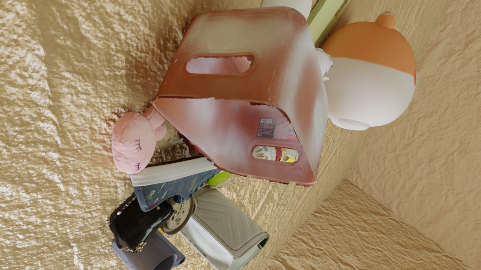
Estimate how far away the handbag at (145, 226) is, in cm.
62.5
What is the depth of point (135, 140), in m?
0.48
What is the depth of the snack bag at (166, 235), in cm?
82.5
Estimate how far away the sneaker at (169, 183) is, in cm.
63.9
